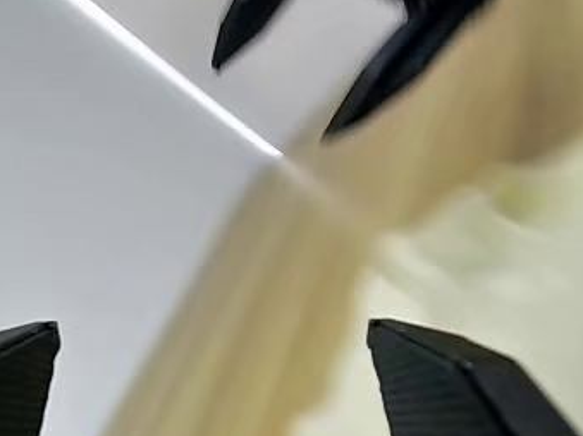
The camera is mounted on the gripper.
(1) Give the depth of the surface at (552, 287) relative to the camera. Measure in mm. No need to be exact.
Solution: 266 millimeters
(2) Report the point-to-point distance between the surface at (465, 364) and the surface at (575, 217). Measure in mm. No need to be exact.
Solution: 245 millimeters
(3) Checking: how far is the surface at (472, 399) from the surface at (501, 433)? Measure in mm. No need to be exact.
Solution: 6 millimeters
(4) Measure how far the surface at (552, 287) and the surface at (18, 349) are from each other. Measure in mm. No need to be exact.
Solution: 251 millimeters
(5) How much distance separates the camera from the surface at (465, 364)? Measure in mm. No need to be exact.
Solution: 74 millimeters
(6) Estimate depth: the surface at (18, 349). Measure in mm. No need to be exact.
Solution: 74 millimeters
